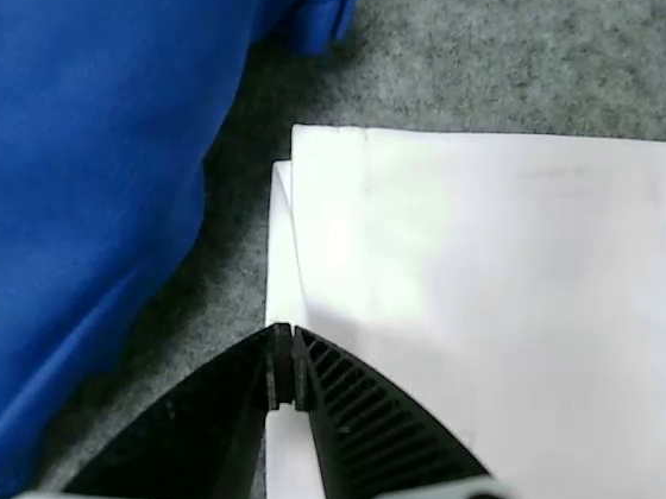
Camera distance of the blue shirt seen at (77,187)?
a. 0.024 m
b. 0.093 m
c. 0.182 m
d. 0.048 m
b

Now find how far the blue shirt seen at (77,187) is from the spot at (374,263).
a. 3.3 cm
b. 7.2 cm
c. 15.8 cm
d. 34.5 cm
b

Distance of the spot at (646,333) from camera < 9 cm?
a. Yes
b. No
b

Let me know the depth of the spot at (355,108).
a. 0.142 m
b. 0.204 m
a

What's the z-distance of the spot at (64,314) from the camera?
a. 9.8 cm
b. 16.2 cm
a

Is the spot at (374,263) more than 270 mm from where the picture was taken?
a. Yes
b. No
b

